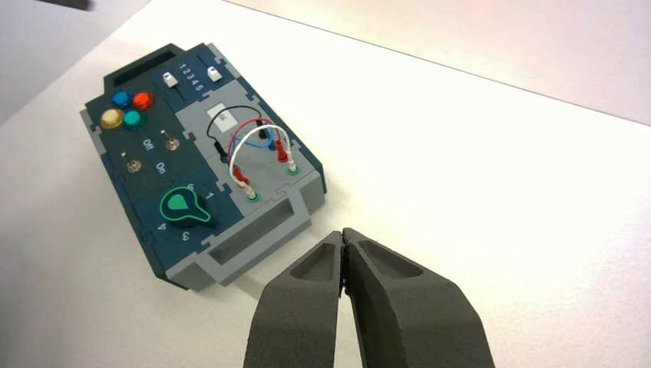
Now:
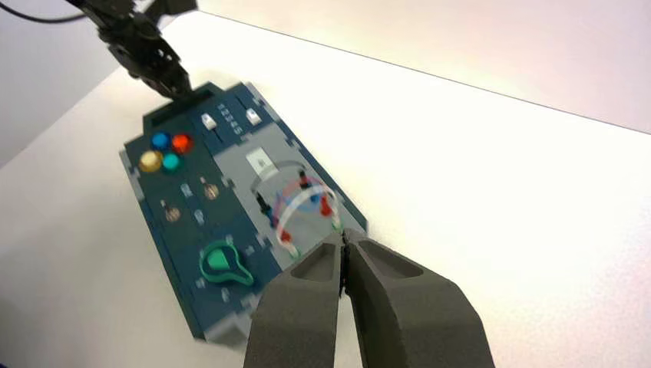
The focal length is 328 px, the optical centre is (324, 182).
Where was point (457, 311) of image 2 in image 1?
on the gripper
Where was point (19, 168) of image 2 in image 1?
out of view
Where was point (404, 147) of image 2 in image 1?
[395, 136]
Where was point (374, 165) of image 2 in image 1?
[363, 155]
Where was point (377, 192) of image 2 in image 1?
[367, 184]
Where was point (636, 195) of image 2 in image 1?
[631, 187]
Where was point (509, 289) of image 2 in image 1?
[503, 284]
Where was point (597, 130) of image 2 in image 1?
[592, 120]
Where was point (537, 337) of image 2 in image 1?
[532, 334]
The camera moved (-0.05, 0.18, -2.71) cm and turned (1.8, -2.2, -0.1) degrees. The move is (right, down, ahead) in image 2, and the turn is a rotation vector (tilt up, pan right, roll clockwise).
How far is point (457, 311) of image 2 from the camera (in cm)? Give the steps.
In image 1: it moves with the camera, so can't triangulate
Depth ≈ 7.2 cm
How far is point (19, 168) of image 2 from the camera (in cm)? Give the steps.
In image 1: out of view, so can't triangulate
Depth ≈ 59.3 cm
